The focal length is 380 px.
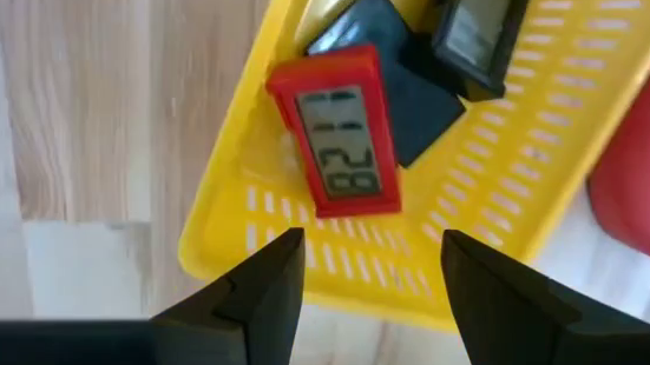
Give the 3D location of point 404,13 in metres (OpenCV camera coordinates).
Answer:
(0.030, -0.065, 0.145)

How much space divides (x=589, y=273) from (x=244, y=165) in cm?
21.6

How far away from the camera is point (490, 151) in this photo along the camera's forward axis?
0.509ft

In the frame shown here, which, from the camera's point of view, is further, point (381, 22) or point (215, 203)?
point (381, 22)

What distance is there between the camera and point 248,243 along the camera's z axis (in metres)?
0.117

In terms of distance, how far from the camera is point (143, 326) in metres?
0.036

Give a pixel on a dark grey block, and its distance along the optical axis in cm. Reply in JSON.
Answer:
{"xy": [486, 15], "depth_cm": 13.0}

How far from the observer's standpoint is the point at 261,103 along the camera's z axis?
0.143m

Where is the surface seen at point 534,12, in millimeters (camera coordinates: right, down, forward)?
(87, -70, 154)

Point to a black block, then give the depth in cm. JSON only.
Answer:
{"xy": [395, 81], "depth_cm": 14.0}

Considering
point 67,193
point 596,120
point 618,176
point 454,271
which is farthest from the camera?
point 618,176

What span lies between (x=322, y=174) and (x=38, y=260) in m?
0.115

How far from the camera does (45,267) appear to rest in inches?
5.97

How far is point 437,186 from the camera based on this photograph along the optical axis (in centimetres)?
17.1

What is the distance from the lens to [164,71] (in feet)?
0.454

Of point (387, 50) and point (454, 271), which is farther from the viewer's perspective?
point (387, 50)

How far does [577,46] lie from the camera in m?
0.135

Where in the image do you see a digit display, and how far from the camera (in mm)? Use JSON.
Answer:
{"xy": [336, 133], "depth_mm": 131}

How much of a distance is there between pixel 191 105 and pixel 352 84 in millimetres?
63
